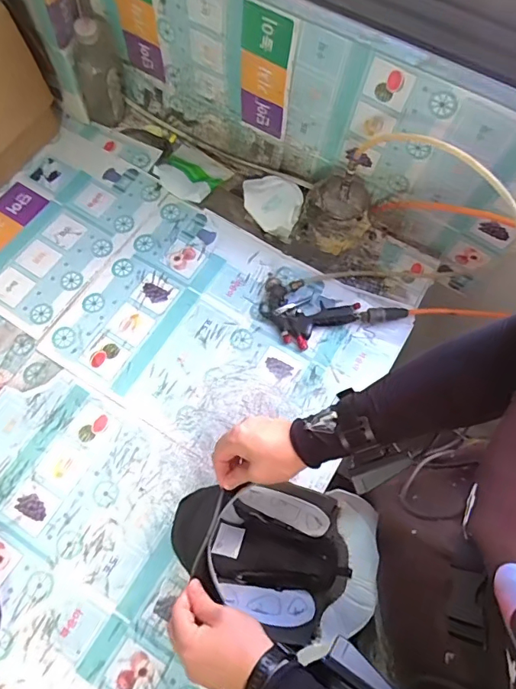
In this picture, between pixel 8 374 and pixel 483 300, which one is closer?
pixel 8 374

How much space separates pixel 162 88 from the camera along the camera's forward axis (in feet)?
2.966

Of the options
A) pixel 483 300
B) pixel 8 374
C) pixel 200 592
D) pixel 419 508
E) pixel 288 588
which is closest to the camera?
pixel 419 508

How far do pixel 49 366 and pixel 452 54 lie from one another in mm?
752

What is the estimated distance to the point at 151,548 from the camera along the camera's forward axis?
0.668 meters

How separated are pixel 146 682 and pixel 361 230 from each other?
0.752m

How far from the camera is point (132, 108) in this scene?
3.137 feet

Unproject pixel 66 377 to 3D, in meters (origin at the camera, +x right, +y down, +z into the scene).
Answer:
(-0.320, 0.056, 0.752)

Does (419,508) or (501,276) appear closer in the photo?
(419,508)

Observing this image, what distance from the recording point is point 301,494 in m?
0.604

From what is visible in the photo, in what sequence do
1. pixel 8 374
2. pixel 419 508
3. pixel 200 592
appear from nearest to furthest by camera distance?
pixel 419 508 → pixel 200 592 → pixel 8 374

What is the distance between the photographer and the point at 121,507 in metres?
0.686

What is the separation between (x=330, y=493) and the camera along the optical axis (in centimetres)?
61.1

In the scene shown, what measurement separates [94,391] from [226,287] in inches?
11.51

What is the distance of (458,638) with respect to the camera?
359 mm

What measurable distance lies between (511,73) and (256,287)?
47.7 centimetres

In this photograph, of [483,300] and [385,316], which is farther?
[483,300]

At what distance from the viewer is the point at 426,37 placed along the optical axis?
0.581 m

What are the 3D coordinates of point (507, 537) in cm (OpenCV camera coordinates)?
(15.6, 12.0, 28.0)

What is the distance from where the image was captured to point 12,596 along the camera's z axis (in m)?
0.643

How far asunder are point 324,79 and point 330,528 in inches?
26.43

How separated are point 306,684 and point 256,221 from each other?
714 millimetres

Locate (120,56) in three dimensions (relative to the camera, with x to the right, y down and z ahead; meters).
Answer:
(-0.274, -0.572, 0.896)
